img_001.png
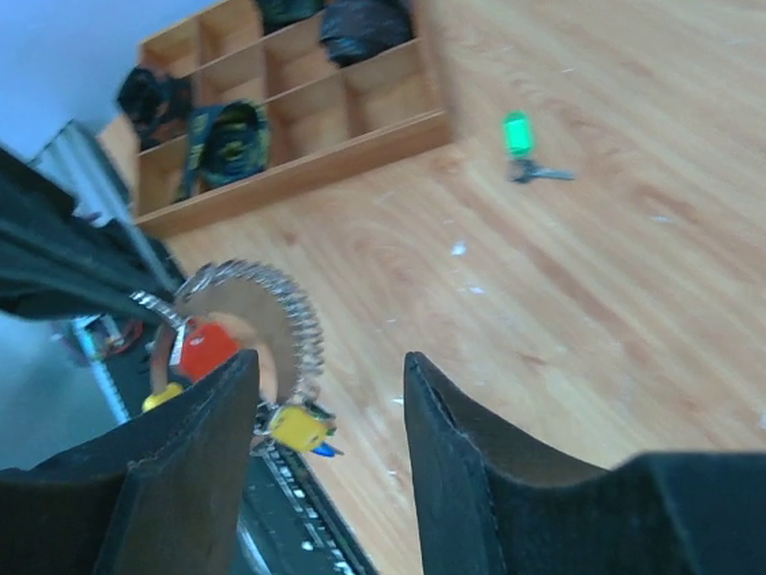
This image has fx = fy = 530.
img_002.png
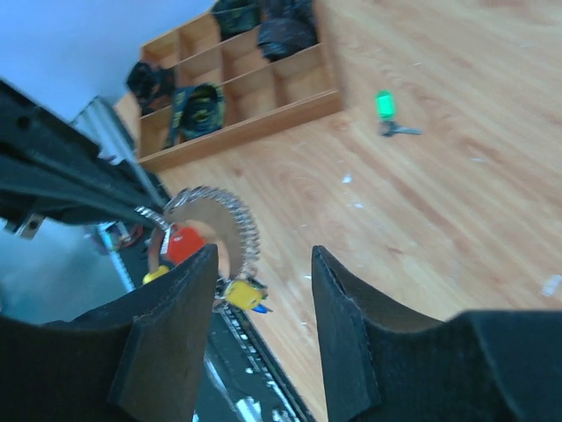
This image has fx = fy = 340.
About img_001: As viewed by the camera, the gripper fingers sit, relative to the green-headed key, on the left.
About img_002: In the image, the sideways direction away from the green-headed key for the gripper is left.
